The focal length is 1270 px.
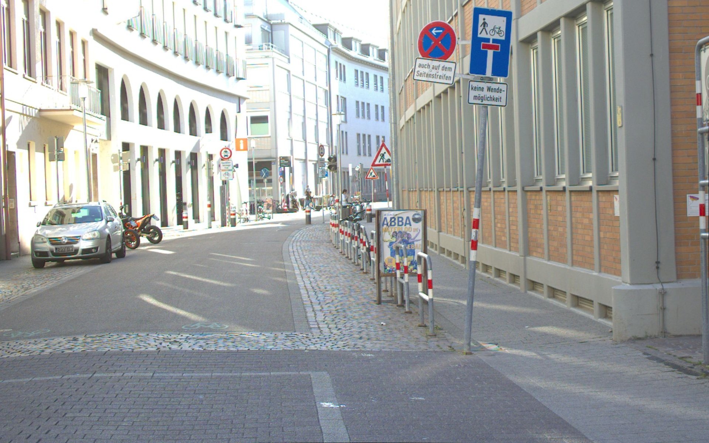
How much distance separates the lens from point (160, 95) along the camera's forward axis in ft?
197

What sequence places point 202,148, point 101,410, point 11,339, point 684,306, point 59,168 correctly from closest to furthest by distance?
point 101,410 → point 684,306 → point 11,339 → point 59,168 → point 202,148

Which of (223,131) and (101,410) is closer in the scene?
(101,410)

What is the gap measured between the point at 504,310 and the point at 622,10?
4.23m

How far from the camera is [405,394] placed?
9.56m

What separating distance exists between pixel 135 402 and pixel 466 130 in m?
16.3

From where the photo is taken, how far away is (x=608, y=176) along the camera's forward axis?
13.5 metres

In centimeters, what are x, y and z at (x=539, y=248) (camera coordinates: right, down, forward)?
(255, 42, 1719)

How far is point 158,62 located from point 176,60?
14.7 ft

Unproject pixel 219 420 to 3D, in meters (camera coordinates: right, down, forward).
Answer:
(-0.89, 1.36, 8.52)

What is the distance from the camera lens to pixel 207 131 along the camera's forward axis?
72473mm

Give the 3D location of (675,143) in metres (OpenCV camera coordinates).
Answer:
(3.09, -0.70, 12.10)

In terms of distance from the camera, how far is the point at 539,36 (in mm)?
16518

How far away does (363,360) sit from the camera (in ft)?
37.8

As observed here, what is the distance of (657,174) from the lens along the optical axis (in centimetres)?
1207

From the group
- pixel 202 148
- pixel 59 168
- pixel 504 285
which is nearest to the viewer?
pixel 504 285

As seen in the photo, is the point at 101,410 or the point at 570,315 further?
the point at 570,315

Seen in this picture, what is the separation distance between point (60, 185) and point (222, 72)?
124ft

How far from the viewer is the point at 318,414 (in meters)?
8.67

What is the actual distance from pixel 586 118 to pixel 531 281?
346cm

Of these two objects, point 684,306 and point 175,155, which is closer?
point 684,306

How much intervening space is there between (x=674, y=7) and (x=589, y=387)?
13.8 ft

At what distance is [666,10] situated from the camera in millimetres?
12055
